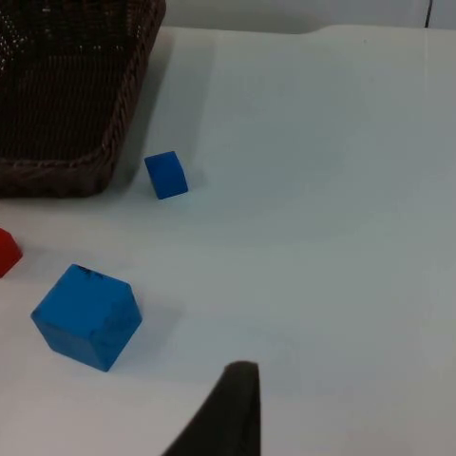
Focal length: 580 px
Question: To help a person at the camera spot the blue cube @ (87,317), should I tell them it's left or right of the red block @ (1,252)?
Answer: Right

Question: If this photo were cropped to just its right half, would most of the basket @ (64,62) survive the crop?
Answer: No

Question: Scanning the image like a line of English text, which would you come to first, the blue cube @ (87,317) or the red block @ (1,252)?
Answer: The red block

